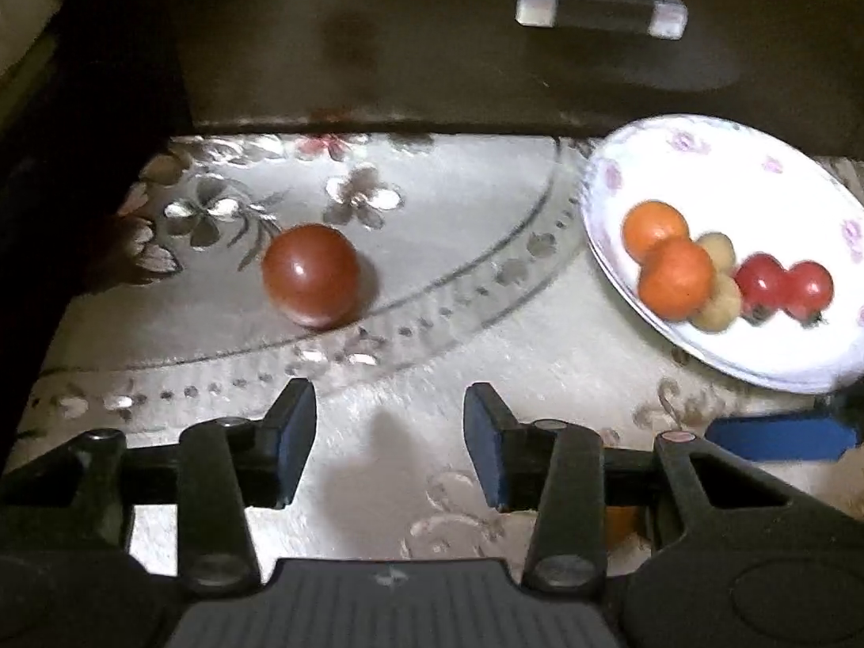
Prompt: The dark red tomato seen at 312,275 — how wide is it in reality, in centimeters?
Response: About 4.0 cm.

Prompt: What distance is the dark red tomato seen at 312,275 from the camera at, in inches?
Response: About 8.9 in.

